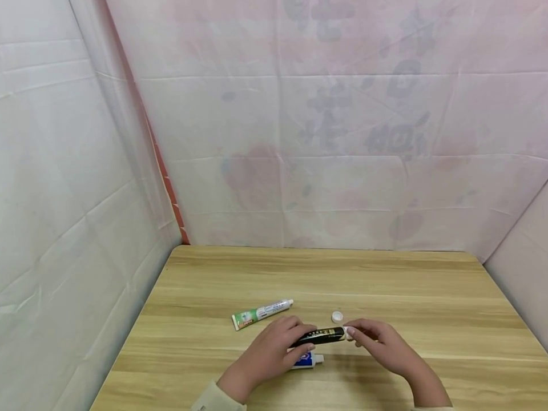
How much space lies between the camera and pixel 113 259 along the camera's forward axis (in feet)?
2.07

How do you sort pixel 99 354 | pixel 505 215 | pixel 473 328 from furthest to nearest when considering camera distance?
pixel 505 215
pixel 473 328
pixel 99 354

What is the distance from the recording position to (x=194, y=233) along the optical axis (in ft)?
2.87

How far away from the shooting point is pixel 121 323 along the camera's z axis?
2.149ft

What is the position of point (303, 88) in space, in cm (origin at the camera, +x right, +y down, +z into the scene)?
(6.1, -26.6, 54.2)

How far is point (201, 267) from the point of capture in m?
0.84

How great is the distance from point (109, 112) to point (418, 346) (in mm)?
895

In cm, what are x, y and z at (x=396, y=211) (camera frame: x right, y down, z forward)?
(36.1, 1.9, 76.9)

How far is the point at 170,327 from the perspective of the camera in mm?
665

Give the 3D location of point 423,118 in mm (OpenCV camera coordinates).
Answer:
(327, -212, 571)

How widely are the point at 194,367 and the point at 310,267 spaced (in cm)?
41.6

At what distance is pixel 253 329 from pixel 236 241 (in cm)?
32.4

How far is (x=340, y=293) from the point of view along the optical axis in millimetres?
748

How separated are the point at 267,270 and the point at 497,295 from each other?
0.65 meters

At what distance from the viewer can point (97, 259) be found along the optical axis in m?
0.58

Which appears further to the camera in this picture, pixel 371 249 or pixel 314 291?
pixel 371 249

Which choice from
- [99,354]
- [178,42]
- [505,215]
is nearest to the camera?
[178,42]

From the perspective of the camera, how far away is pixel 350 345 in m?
0.64

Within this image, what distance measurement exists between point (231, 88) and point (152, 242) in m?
0.53

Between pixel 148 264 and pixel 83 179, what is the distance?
34.9cm

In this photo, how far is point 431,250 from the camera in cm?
86.6

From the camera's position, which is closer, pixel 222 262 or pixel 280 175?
pixel 280 175
